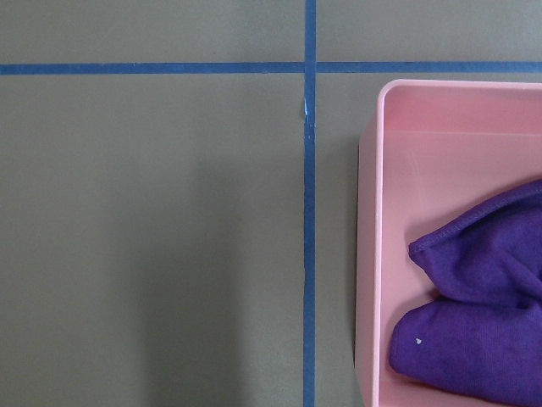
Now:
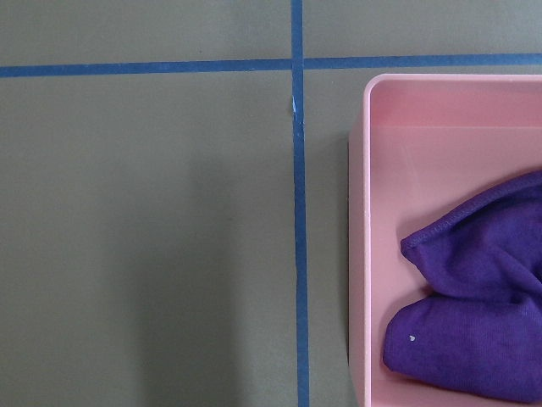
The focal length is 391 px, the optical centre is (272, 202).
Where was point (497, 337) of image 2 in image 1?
[503, 341]
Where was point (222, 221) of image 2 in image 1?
[232, 221]
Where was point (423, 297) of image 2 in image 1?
[429, 300]
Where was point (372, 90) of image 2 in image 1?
[386, 95]
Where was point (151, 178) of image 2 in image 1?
[163, 177]
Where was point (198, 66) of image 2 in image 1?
[212, 67]
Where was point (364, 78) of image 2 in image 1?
[376, 83]
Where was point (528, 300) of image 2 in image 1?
[535, 306]
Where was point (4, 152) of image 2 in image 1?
[18, 148]
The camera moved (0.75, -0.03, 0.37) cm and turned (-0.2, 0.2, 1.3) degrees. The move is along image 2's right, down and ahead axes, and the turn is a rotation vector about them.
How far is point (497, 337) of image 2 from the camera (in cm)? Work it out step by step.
In image 1: (503, 341)
Lens distortion: small
Without the rotation = (503, 341) rotated by (0.2, -0.2, -1.3) degrees = (504, 334)
Disparity in x = 504 - 497 = 7 px, too small to triangulate
Depth ≈ 29.5 cm
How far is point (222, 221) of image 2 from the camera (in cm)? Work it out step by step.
In image 1: (232, 221)
Lens distortion: small
Without the rotation = (232, 221) rotated by (0.2, -0.2, -1.3) degrees = (231, 221)
Disparity in x = 231 - 222 = 9 px, too small to triangulate
Depth ≈ 34.9 cm
